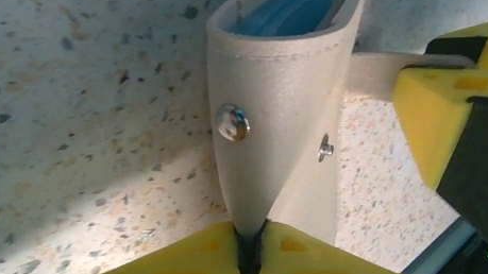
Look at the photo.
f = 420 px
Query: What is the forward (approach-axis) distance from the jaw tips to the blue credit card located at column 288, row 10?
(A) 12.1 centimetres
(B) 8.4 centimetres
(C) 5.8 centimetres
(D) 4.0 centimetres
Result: D
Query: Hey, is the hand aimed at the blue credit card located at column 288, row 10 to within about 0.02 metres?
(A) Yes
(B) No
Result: B
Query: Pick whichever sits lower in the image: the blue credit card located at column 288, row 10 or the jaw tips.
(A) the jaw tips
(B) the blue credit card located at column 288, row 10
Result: A
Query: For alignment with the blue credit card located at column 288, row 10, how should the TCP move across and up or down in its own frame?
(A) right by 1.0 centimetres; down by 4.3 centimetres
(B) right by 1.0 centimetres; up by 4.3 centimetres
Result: B
